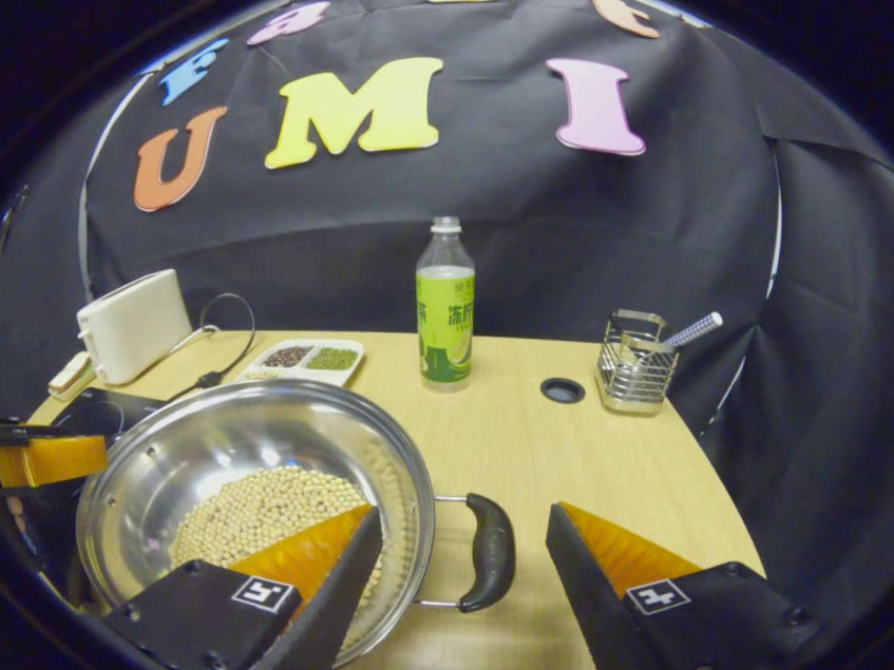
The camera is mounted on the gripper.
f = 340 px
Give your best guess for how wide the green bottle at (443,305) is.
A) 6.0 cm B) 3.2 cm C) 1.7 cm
A
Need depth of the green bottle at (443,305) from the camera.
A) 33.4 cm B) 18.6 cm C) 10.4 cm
A
